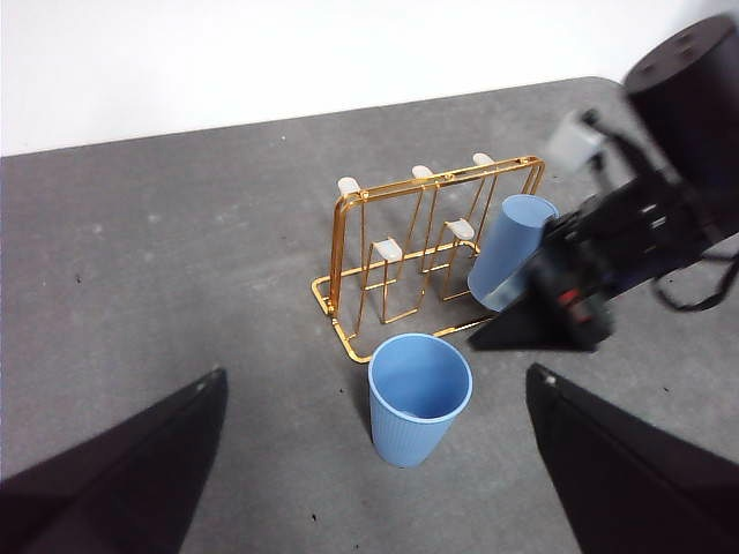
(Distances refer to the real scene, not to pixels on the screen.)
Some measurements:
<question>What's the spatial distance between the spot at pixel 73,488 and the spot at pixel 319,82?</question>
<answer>846 mm</answer>
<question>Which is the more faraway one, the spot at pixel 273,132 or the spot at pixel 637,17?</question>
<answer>The spot at pixel 637,17</answer>
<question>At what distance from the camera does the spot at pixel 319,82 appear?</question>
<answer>848 mm</answer>
